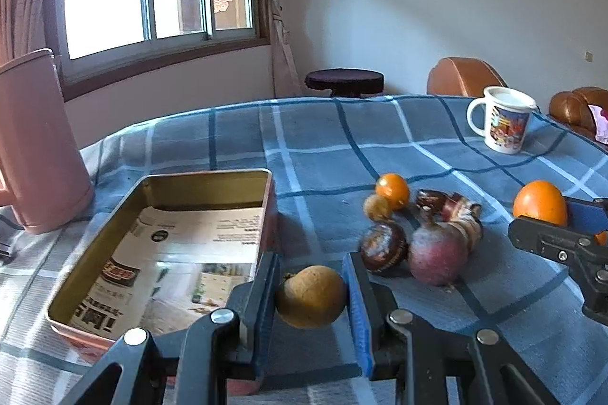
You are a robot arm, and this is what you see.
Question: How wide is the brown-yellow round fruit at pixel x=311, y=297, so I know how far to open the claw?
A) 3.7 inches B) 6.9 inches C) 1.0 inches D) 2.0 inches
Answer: C

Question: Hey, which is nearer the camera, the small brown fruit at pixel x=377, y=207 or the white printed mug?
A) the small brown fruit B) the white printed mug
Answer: A

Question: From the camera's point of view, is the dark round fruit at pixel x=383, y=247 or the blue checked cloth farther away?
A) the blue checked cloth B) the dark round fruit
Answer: A

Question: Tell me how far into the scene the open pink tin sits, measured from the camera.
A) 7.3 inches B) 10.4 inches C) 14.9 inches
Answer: B

